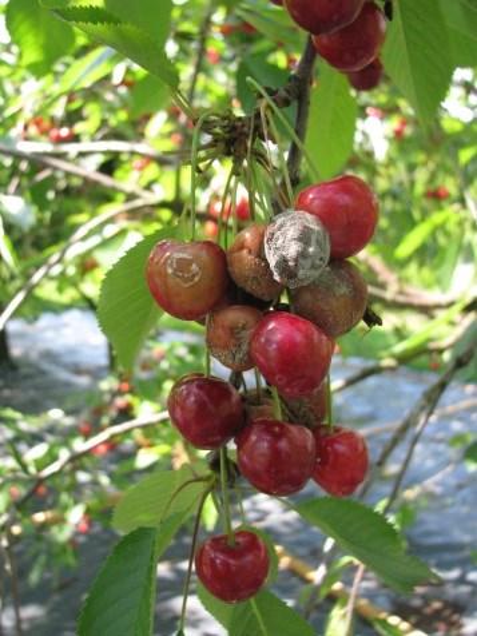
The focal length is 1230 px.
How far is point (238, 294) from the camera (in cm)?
31.9
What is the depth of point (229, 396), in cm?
33.0
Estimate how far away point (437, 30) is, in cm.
34.4
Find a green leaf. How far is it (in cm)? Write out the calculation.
Position in the image: (130, 301)
Opposite edges: (120, 364), (147, 237)
Apparent size = √((147 − 120)² + (364 − 237)²) = 130 px
True size ≈ 3.9 cm
Depth = focal length × true size ÷ apparent size = 1230 × 3.9 ÷ 130 = 36.9 cm
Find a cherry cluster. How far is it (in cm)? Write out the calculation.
Position in the image: (270, 352)
Opposite edges: (238, 600), (302, 191)
Apparent size = √((302 − 238)² + (600 − 191)²) = 414 px
True size ≈ 10.4 cm
Depth = focal length × true size ÷ apparent size = 1230 × 10.4 ÷ 414 = 30.9 cm
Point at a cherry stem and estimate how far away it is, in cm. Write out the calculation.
Position in the image: (191, 559)
Opposite edges: (179, 632), (206, 489)
Apparent size = √((206 − 179)² + (632 − 489)²) = 146 px
True size ≈ 4.0 cm
Depth = focal length × true size ÷ apparent size = 1230 × 4.0 ÷ 146 = 33.7 cm
